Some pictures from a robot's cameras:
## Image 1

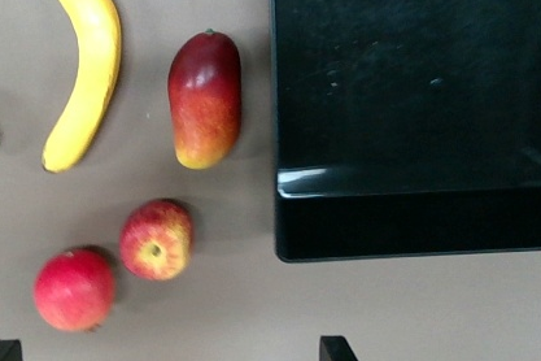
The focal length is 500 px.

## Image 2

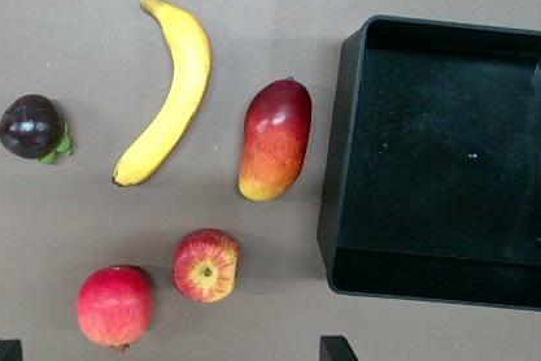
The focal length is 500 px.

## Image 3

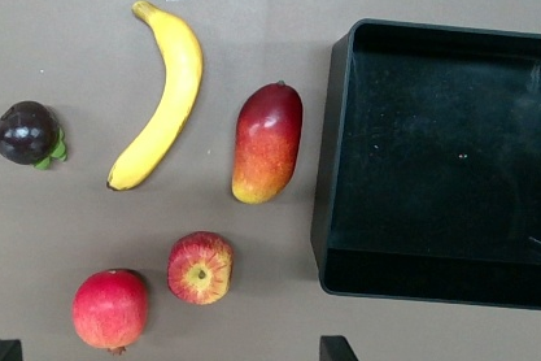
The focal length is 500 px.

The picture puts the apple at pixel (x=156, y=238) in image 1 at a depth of 455 mm.
